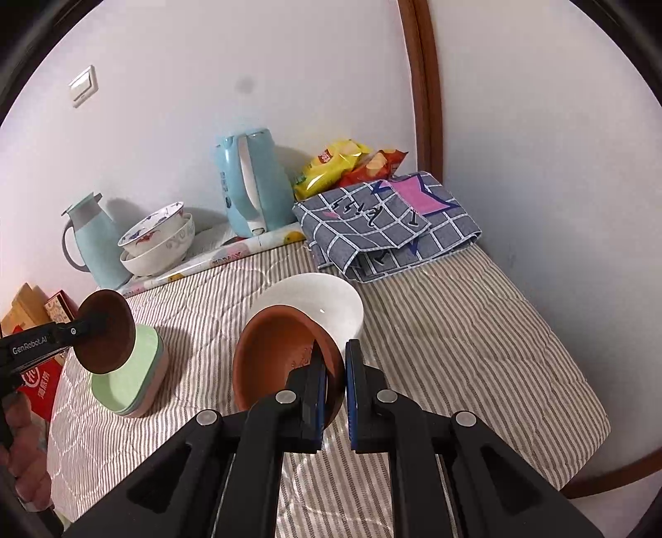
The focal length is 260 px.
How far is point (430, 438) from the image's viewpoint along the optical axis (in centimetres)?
5.7

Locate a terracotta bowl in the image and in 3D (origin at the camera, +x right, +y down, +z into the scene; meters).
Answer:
[273, 356], at (-0.034, 0.040, 0.131)

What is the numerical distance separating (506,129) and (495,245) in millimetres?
257

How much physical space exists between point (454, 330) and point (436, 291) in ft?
0.21

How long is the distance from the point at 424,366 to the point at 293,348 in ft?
0.58

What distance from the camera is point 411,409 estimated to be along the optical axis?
0.228 ft

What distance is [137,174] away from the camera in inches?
17.21

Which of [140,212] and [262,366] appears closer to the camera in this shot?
[262,366]

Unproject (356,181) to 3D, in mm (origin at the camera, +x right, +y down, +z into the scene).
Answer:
(39, -196, 466)

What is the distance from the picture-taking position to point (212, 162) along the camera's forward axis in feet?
1.62

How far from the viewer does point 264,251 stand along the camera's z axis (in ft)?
1.48

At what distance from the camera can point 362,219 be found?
0.40m

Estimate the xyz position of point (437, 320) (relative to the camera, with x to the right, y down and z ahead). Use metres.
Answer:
(0.124, 0.047, 0.293)

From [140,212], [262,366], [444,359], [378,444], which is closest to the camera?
[378,444]

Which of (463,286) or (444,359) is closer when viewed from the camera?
(444,359)

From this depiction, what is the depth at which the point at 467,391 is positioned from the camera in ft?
0.73

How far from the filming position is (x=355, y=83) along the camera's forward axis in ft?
1.50

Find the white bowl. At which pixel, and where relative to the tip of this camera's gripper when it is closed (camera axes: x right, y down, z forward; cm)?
[331, 302], offset (-0.6, -1.3, 16.0)

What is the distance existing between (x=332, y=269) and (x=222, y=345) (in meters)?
0.20
